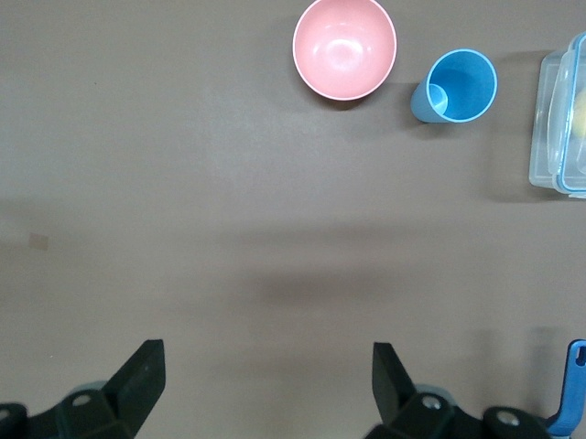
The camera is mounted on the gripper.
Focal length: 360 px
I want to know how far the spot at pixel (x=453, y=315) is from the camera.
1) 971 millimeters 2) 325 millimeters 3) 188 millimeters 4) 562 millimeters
4
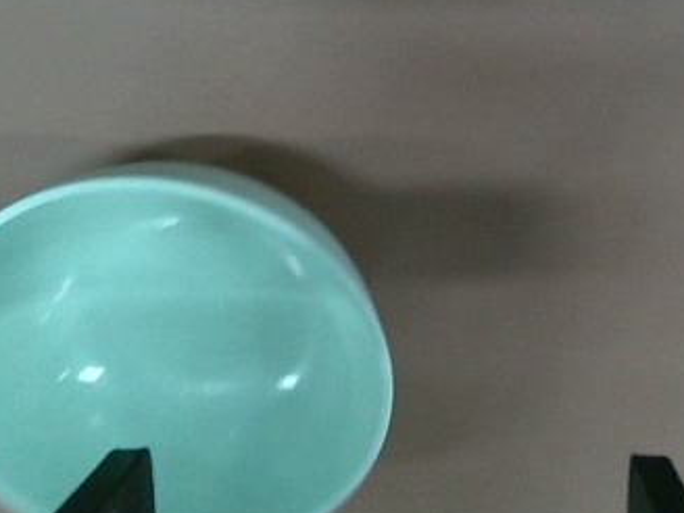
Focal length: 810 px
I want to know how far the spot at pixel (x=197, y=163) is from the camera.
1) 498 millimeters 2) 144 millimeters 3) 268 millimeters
3
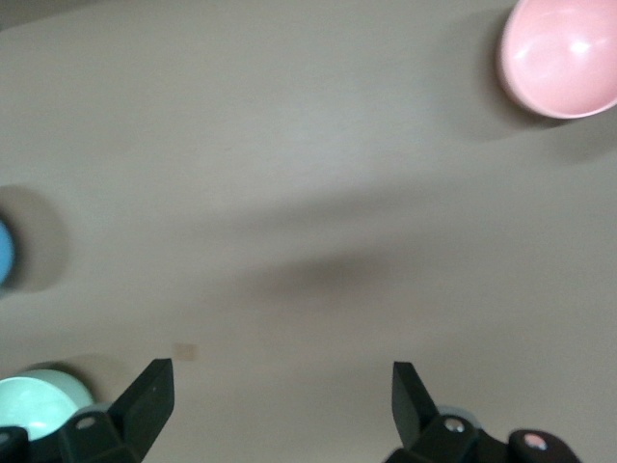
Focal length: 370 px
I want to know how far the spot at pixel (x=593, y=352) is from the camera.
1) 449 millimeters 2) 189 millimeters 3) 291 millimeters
1
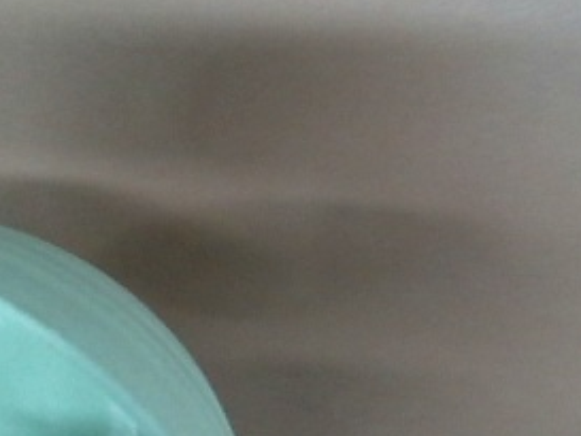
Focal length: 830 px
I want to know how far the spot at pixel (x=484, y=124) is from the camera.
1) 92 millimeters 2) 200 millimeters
2
